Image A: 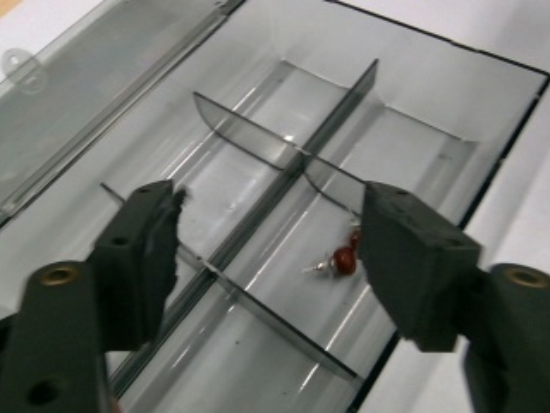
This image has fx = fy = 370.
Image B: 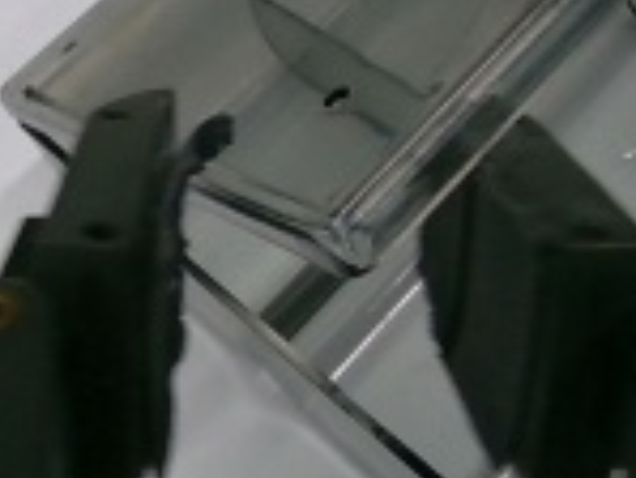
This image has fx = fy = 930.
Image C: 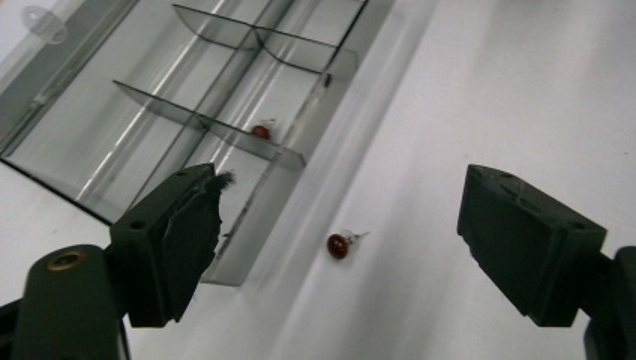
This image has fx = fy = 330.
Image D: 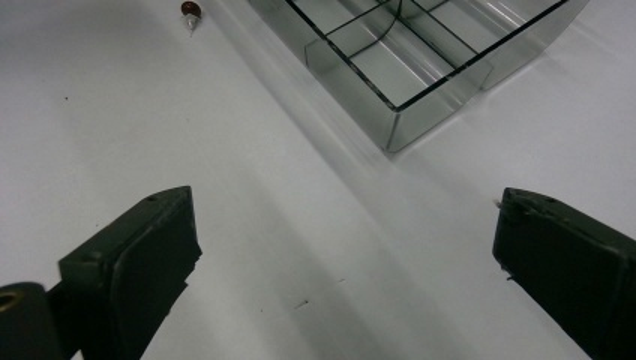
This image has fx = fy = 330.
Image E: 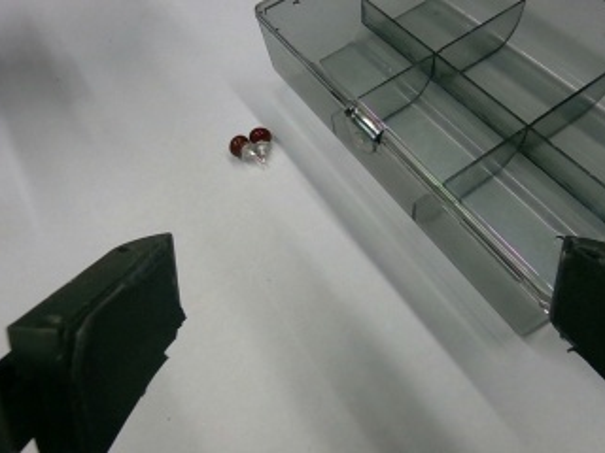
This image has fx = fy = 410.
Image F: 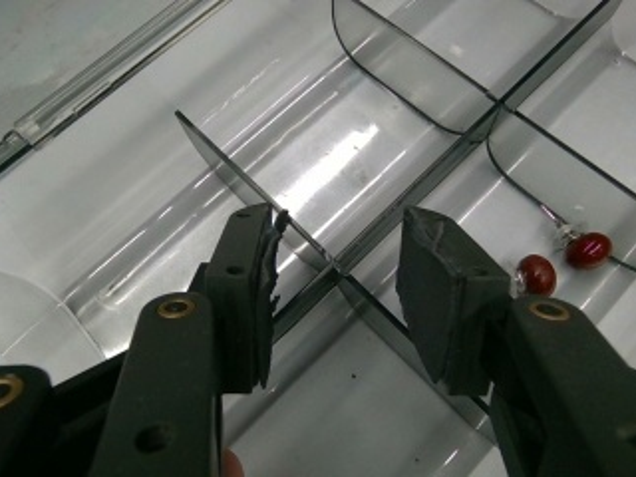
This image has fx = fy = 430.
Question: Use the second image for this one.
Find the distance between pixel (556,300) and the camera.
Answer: Around 8 cm.

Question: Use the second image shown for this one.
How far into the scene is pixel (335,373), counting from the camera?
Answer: Around 19 cm.

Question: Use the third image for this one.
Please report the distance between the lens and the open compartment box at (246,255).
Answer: Around 14 cm.

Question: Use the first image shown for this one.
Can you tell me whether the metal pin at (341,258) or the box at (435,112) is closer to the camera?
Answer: The metal pin.

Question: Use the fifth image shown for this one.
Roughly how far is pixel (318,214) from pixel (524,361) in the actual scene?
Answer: Around 11 cm.

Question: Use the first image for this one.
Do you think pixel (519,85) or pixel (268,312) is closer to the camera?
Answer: Pixel (268,312).

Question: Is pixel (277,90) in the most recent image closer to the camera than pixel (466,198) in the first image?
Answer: Yes.

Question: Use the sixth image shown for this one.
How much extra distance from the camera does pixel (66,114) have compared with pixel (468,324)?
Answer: Around 9 cm.

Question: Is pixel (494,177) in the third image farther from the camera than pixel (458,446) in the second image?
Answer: No.

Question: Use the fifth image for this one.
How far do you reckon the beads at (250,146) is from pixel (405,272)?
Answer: Around 10 cm.

